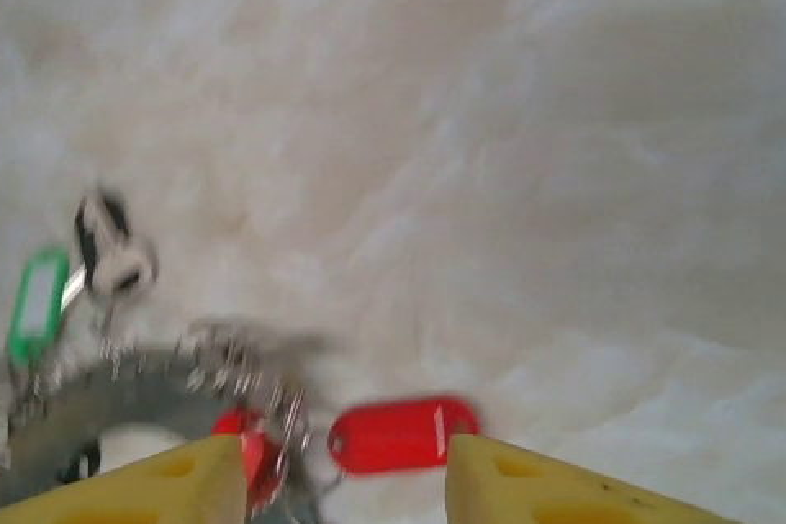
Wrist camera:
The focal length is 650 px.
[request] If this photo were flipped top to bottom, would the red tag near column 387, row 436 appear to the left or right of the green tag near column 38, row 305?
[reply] right
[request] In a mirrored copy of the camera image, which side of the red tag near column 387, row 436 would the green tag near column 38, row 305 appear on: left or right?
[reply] right
